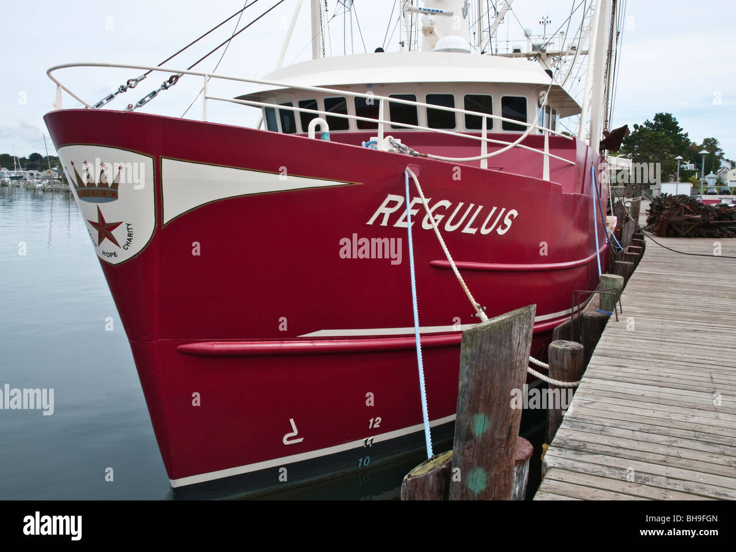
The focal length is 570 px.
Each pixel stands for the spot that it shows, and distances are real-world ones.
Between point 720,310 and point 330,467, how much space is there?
524 centimetres

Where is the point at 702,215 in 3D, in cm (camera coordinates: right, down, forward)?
(889, -161, 1501)

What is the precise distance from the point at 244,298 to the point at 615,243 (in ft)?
40.8

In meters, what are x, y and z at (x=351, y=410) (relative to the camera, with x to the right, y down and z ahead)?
(-0.14, 1.12, 4.75)

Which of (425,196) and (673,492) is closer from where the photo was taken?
(673,492)

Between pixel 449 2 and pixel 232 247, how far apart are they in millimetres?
6712

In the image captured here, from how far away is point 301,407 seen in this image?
4.50 metres

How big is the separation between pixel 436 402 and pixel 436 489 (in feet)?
6.84

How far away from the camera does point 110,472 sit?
572 centimetres

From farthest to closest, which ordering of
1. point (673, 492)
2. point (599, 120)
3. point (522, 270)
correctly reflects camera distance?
point (599, 120)
point (522, 270)
point (673, 492)

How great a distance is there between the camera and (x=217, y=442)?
4302mm

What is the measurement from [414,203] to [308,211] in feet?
3.05

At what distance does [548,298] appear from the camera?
22.3 feet

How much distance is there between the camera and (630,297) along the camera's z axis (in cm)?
768

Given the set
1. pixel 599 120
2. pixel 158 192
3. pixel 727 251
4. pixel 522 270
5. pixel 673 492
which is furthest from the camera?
pixel 727 251

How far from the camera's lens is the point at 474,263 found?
17.3ft

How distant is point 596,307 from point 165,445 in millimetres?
5432

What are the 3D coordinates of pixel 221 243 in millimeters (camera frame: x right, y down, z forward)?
(-1023, -226, 3962)

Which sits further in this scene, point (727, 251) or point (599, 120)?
point (727, 251)

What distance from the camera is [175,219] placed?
12.6ft

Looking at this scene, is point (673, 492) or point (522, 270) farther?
point (522, 270)

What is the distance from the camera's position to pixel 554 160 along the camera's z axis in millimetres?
7282
